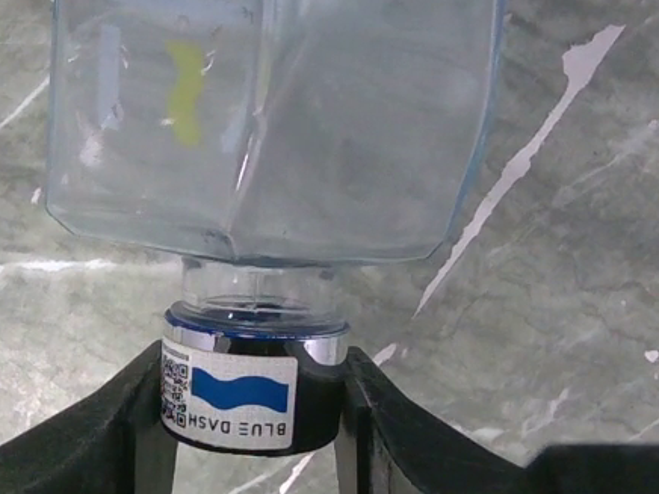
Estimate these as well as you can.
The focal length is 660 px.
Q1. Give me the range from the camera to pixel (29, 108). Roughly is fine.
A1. 7 inches

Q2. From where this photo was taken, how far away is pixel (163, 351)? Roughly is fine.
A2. 5 inches

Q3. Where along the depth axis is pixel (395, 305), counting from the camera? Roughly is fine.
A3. 8 inches

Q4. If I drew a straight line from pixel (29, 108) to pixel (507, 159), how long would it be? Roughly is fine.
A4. 5 inches

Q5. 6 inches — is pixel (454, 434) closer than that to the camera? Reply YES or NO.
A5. YES

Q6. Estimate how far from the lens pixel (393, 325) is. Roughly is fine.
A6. 8 inches

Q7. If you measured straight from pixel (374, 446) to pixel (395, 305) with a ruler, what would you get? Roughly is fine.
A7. 4 inches

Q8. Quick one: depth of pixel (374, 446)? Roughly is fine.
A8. 3 inches

